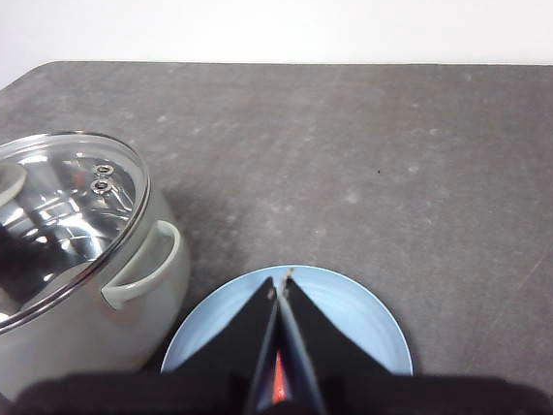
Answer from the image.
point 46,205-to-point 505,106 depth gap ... 154 millimetres
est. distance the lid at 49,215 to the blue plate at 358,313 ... 320 millimetres
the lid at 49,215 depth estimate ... 446 millimetres
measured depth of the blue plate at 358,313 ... 389 millimetres
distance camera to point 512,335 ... 362 millimetres
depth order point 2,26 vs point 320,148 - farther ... Point 2,26
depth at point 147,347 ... 363 millimetres
